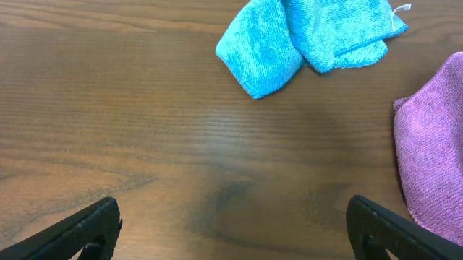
**In this image, is the purple cloth at column 428, row 119 less than 0.34 meters from the tips of the fingers? (yes/no)**
Yes

**pointing at the blue cloth at column 325, row 33: required horizontal and vertical move
[metres]**
Right: 0.100 meters, then up: 0.061 meters

**I need the approach-axis distance from the fingertips to the blue cloth at column 325, row 33. [metres]**
~0.193 meters

